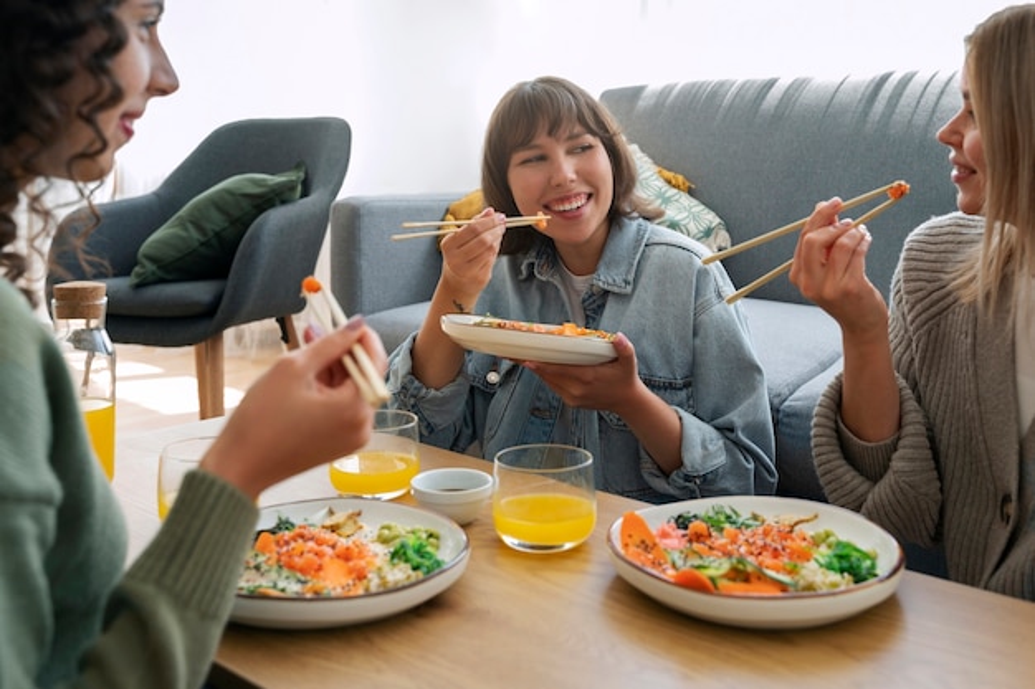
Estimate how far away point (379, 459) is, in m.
1.307
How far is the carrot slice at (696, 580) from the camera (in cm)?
91.4
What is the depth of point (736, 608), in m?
0.989
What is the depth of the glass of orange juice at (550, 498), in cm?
109.0
